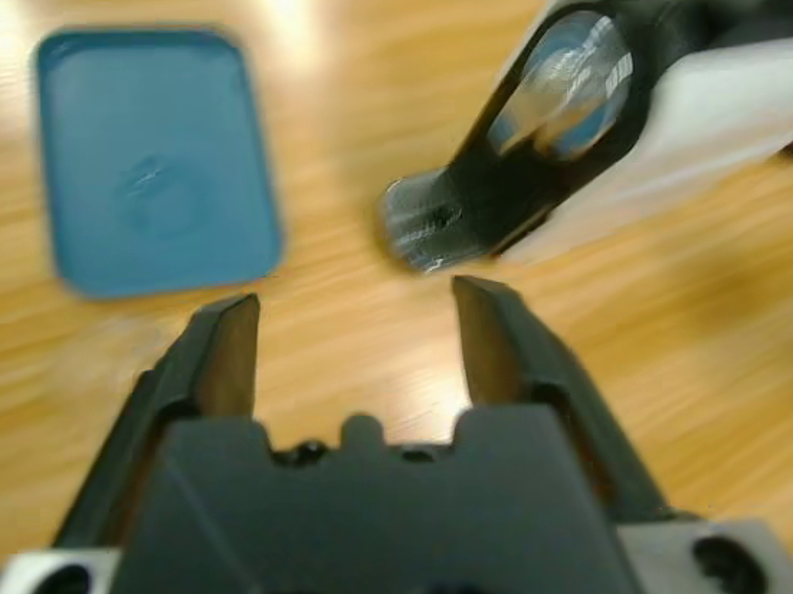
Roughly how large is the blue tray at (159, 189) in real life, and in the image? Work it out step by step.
Actual size ≈ 16.6 cm
Edges: (43, 168), (260, 143)
Size in pixels = √((260 − 43)² + (168 − 143)²) = 218 px
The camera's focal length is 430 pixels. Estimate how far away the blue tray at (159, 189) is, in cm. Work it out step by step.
Distance = focal length × actual size ÷ size in pixels = 430 × 16.6 ÷ 218 = 32.7 cm
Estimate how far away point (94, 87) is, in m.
0.35
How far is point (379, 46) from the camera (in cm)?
41.0
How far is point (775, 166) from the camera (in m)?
0.48
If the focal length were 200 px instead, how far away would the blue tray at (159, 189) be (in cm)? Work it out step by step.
Distance = focal length × actual size ÷ size in pixels = 200 × 16.6 ÷ 218 = 15.2 cm
